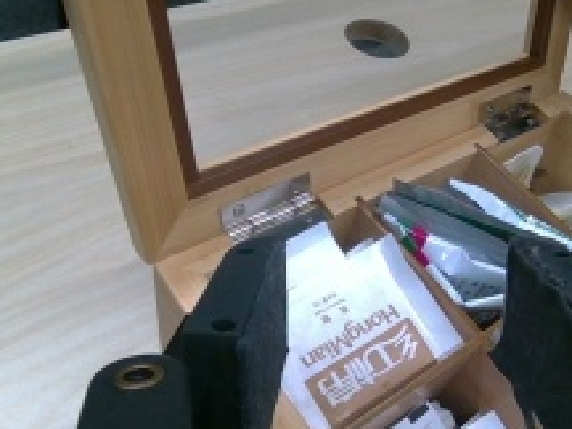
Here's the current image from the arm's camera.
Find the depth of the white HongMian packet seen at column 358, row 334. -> Roughly 19.3 centimeters
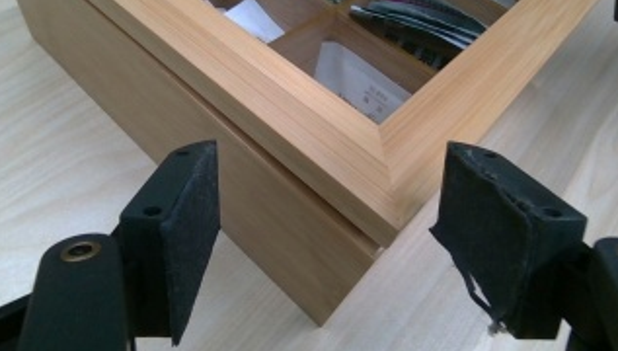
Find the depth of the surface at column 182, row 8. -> Roughly 13.0 centimeters
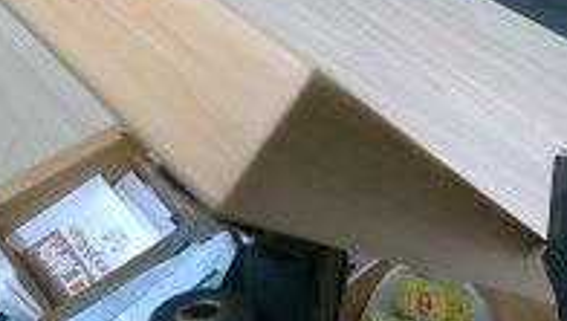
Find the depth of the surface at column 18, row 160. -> Roughly 42.8 centimeters
